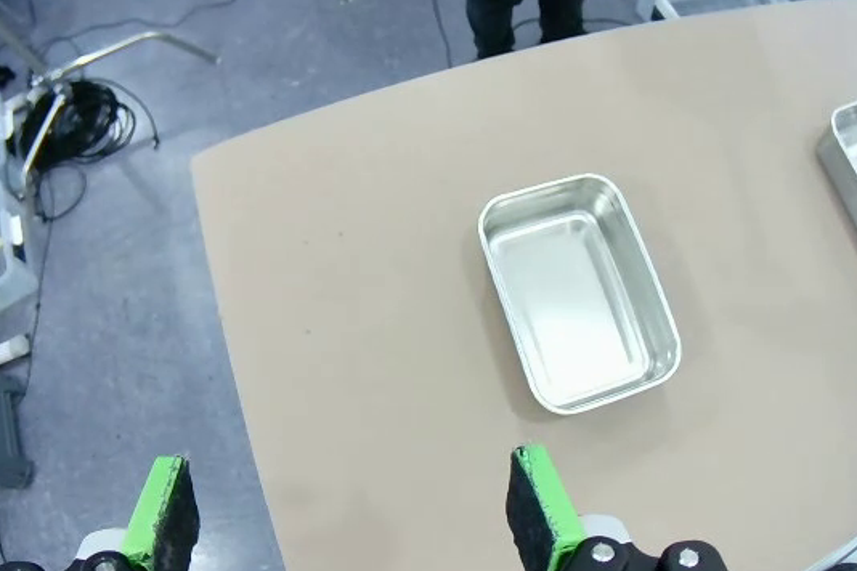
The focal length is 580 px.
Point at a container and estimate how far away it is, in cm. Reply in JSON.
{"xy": [594, 331], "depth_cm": 48.5}
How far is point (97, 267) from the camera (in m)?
1.548
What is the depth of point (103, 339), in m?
1.489
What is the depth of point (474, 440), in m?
0.475
